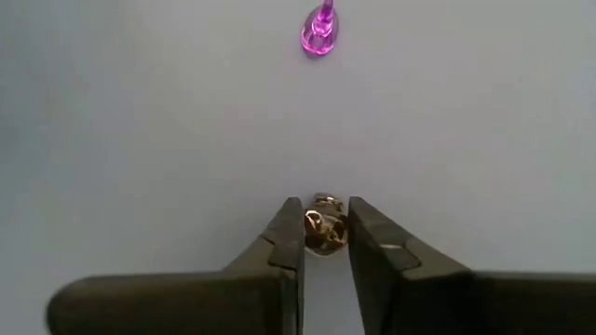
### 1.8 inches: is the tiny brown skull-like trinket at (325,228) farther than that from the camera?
yes

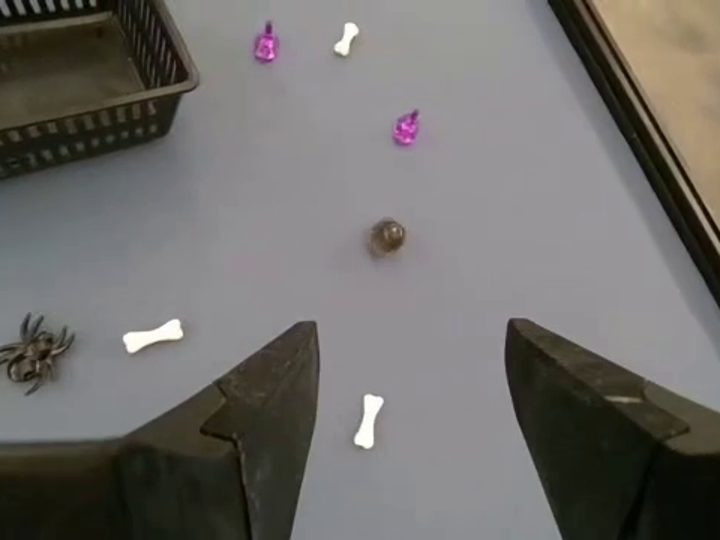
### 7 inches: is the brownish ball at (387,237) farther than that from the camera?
yes

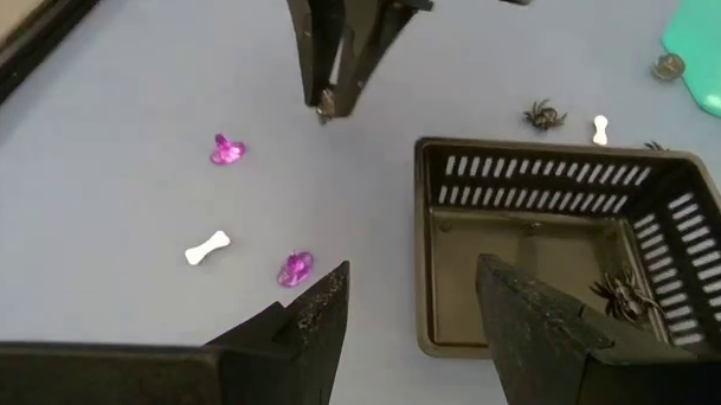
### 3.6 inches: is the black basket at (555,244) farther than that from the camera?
yes

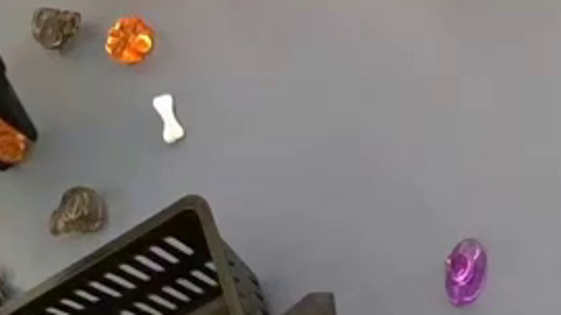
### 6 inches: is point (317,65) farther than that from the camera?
yes

